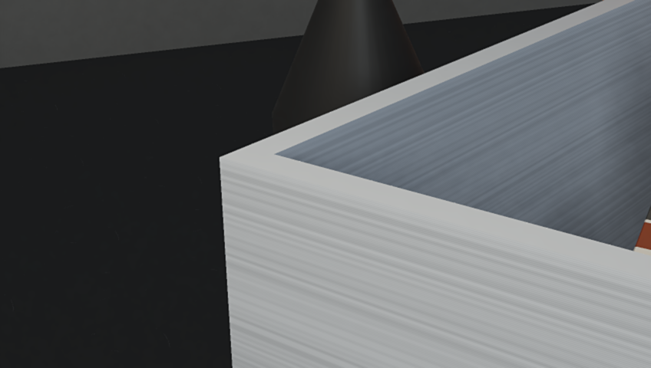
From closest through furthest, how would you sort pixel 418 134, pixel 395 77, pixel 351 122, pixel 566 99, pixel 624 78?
1. pixel 351 122
2. pixel 418 134
3. pixel 395 77
4. pixel 566 99
5. pixel 624 78

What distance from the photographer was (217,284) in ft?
7.391

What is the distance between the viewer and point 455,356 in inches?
12.81

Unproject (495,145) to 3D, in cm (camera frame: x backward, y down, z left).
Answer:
(-47.9, -1.6, -7.2)

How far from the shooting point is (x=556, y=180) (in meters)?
0.532

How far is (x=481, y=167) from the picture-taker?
1.553 ft

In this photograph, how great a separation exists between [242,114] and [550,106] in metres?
2.765

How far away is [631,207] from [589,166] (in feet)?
0.220

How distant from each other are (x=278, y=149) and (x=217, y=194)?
7.658 ft

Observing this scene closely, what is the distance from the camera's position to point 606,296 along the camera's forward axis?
0.940 feet

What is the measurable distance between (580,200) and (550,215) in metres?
0.031

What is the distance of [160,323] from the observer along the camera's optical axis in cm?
210.6

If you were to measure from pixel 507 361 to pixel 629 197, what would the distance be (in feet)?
1.034

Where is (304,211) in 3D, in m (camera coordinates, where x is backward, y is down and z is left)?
(-0.347, 0.008, 0.006)

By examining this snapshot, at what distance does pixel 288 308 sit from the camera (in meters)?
0.365

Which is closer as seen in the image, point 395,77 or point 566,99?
point 395,77

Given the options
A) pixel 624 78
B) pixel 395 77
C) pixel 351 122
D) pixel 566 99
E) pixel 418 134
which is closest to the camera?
pixel 351 122

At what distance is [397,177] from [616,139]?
0.639 feet

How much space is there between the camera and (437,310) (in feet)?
1.065

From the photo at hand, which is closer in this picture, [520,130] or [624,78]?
[520,130]

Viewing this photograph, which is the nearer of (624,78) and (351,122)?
(351,122)

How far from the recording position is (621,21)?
21.63 inches

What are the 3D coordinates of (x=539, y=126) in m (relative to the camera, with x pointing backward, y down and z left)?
(-0.506, -0.026, -0.095)
